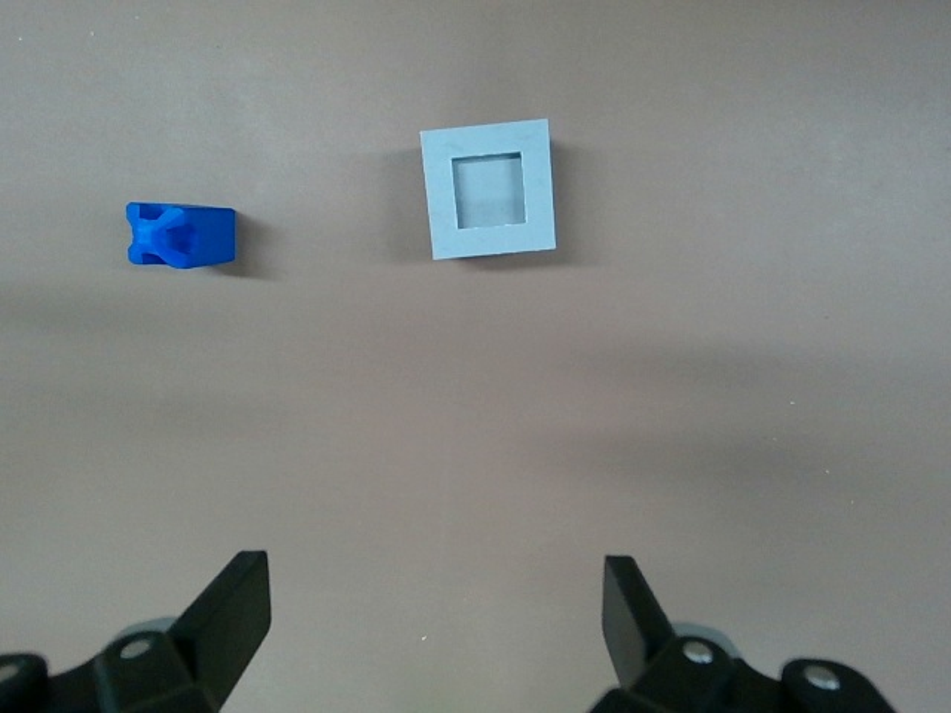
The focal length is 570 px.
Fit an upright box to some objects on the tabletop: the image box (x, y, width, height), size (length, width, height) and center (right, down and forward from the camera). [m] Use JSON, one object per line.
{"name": "blue plastic block", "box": [126, 202, 110, 67], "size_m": [0.049, 0.045, 0.092], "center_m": [-0.231, -0.097, 0.458]}

